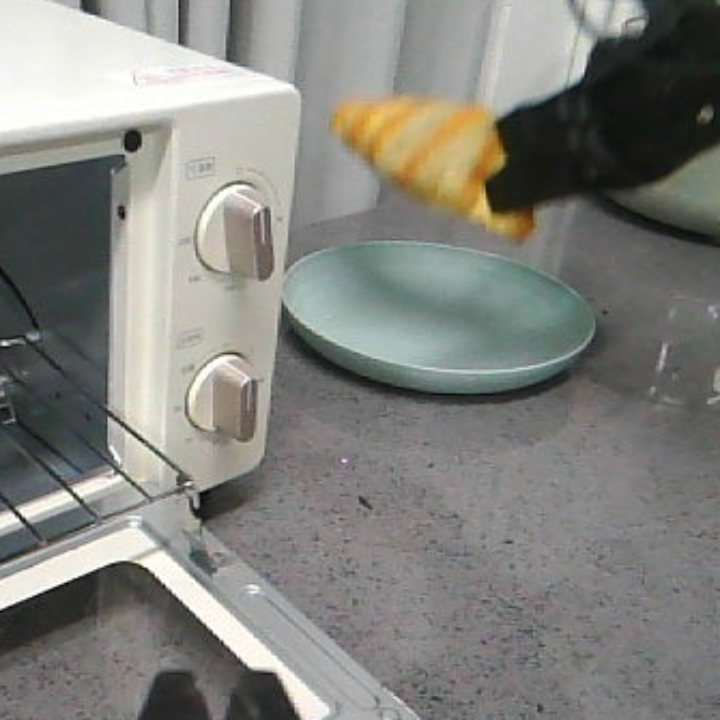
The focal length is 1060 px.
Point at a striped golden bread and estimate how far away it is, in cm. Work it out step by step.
Position in the image: (437, 147)
Endpoints: (421, 199), (461, 106)
Apparent size = √((461 - 421)² + (199 - 106)²) = 101 px
Physical size ≈ 5.4 cm
Depth = focal length · physical size / apparent size = 1060 · 5.4 / 101 = 56.7 cm
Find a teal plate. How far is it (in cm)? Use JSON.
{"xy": [418, 317], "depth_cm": 69.4}
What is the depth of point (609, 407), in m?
0.614
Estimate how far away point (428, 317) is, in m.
0.695
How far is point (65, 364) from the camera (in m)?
0.467
